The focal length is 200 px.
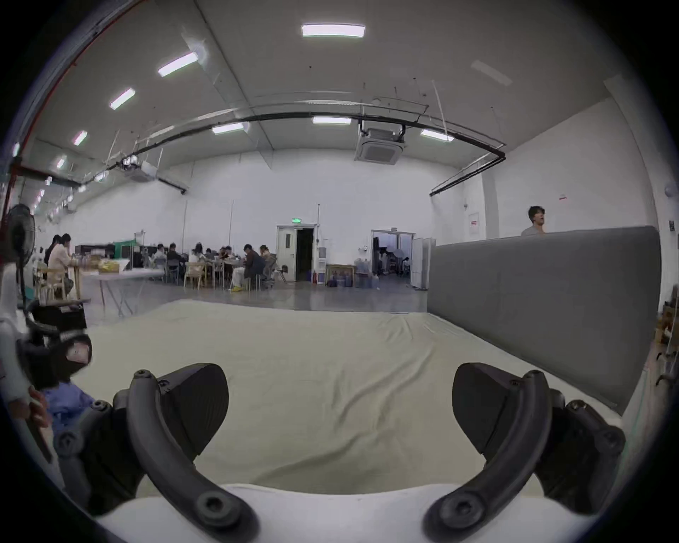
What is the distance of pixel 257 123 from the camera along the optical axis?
16.522 ft

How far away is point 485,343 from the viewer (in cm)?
75.9

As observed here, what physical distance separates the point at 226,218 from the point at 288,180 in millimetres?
2885

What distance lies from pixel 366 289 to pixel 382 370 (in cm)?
591.8

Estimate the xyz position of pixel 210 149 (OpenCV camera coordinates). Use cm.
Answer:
(-526.0, -500.6, 611.0)

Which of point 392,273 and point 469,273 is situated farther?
point 392,273

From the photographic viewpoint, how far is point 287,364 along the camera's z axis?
620 mm

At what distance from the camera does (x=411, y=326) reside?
1075 mm

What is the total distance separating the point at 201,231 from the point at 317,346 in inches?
335.42

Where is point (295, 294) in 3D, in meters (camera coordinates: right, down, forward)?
(-1.122, 0.569, 5.031)

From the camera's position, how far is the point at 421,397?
0.450 m

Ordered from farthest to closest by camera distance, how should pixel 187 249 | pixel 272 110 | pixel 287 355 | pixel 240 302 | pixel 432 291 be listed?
pixel 187 249 > pixel 272 110 > pixel 240 302 > pixel 432 291 > pixel 287 355

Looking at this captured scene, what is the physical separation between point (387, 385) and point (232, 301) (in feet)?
12.680

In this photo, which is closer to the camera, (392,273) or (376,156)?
(376,156)

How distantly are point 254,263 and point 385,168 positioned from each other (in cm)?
613.2

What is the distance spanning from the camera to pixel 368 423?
0.365 metres

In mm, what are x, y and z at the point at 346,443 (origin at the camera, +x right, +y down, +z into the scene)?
(15, 339, 303)

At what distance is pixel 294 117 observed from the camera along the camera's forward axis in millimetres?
3146

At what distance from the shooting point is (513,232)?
17.938 feet

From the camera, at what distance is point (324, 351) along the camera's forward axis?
0.743 metres

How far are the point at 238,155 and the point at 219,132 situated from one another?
1.996 meters

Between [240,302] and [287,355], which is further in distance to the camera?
[240,302]

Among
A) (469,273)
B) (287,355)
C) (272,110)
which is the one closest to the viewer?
(287,355)
